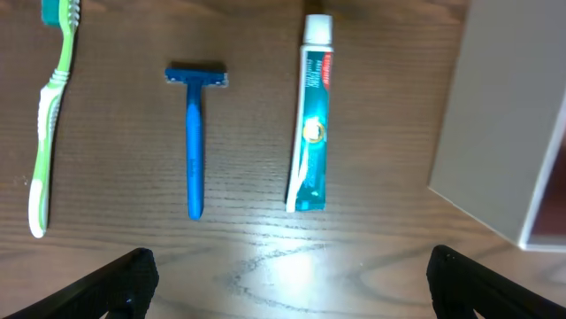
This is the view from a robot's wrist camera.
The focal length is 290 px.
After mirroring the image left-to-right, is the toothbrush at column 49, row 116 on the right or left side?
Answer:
right
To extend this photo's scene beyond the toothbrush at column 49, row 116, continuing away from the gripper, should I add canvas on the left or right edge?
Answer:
left
